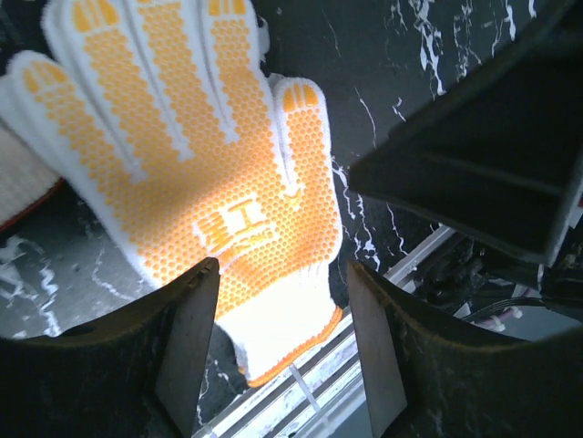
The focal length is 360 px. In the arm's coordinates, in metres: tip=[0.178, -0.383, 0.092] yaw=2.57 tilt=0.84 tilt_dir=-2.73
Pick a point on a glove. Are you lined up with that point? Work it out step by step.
Glove: at (197, 163)
Spot straight below the gripper: (225, 235)
Error right in the image ≈ -0.013 m
Error up in the image ≈ 0.041 m
Image right, in the arm's axes = (cos(yaw), sin(yaw)) = (cos(2.57), sin(2.57)) = (-0.841, 0.541)
Image up, in the arm's axes = (-sin(yaw), cos(yaw)) = (-0.541, -0.841)
Move = error right × image right + error up × image up = -0.013 × (-0.841, 0.541) + 0.041 × (-0.541, -0.841) = (-0.011, -0.042) m
Goal = tip + move = (0.178, -0.383) + (-0.011, -0.042) = (0.167, -0.425) m
Distance to move = √((-0.011)² + (-0.042)²) = 0.043 m
Lined up (within 0.02 m)? 0.043 ≥ 0.02, so no
